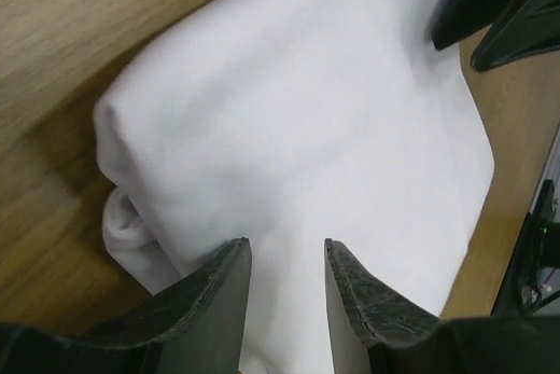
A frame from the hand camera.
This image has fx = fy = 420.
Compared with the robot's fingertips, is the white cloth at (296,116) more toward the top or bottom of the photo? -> top
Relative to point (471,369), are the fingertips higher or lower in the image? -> higher
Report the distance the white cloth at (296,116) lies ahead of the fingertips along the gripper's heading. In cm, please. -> 4.8
